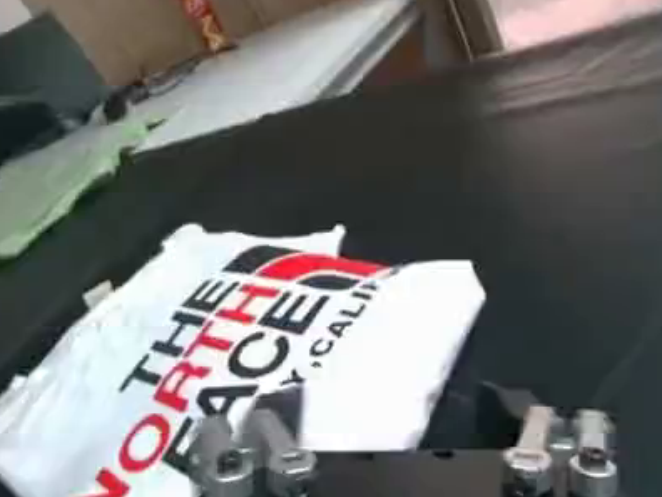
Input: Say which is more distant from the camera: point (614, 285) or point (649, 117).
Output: point (649, 117)
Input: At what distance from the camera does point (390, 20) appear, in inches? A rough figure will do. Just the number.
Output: 41
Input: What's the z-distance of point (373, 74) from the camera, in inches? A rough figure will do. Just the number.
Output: 37
